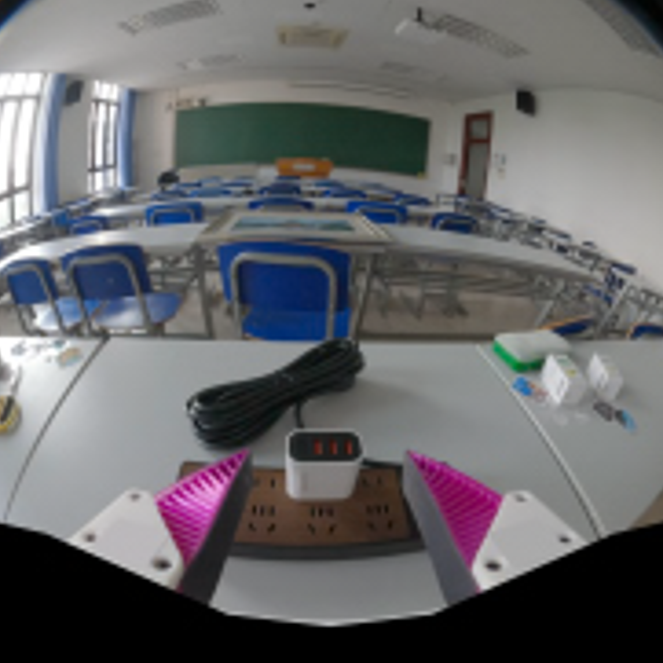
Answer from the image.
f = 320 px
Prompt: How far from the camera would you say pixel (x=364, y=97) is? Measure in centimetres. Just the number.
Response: 552.5

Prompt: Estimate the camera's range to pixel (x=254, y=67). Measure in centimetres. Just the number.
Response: 430.8

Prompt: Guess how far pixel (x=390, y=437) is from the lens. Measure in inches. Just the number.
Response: 12.5

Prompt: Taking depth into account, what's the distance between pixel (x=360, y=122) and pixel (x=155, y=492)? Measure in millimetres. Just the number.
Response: 7276

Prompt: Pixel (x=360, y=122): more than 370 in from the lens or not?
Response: No

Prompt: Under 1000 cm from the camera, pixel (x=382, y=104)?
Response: Yes

